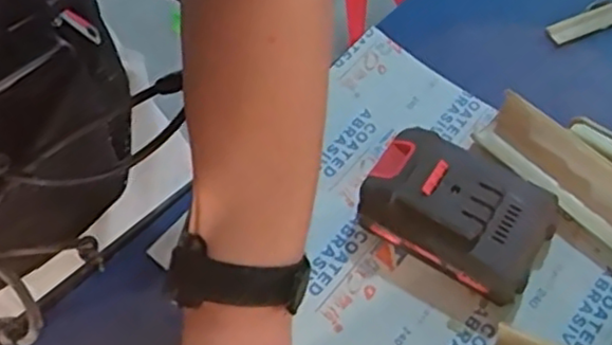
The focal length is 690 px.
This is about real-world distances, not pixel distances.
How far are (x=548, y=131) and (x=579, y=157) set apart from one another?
0.027m

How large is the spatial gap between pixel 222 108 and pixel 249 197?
0.045 meters

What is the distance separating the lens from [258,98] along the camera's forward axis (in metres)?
0.330

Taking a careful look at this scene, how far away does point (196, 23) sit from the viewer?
345 millimetres

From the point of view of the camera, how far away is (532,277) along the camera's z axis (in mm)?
424

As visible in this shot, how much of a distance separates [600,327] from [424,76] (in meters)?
0.214

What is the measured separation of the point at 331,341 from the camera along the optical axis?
16.94 inches

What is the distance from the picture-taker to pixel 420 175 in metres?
0.426

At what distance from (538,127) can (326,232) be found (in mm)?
161

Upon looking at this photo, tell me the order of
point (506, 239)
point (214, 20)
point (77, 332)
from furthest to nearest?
point (77, 332), point (506, 239), point (214, 20)

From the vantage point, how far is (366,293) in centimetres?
44.0

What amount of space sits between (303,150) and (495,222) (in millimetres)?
140

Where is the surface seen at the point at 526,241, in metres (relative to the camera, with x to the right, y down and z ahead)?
(0.134, 0.043, 0.412)

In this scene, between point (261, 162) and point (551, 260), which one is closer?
point (261, 162)

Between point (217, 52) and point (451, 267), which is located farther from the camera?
point (451, 267)

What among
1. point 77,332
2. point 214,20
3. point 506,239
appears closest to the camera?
point 214,20

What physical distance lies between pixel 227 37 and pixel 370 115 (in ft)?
0.648

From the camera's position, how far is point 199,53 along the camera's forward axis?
346 mm

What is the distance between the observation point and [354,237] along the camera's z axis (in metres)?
0.461

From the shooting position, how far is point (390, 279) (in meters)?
0.443

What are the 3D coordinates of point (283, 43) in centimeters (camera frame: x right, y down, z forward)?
(-1.0, -5.9, 31.9)

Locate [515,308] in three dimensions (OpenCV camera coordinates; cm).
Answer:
(13.0, 8.4, 42.4)

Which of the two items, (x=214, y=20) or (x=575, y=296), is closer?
(x=214, y=20)
